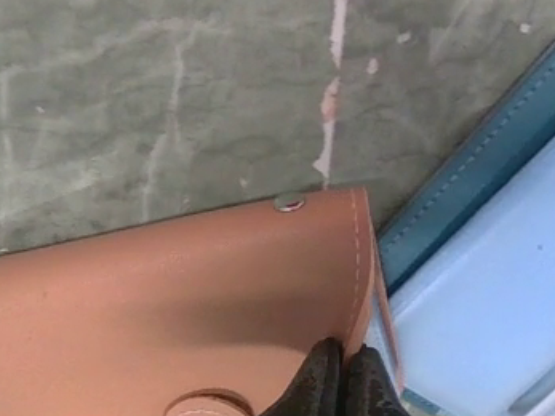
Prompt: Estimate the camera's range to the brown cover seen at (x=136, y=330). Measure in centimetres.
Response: 15.9 cm, roughly.

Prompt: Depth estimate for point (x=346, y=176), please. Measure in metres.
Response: I'd estimate 0.167 m.

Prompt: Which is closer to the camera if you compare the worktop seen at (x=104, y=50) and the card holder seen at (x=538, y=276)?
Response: The worktop is closer.

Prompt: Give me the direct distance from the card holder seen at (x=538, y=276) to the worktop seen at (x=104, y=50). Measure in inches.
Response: Approximately 4.6 in.

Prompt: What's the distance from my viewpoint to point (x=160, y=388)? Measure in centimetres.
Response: It's about 16.5 cm away.

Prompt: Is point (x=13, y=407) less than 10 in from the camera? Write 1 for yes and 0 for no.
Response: 1

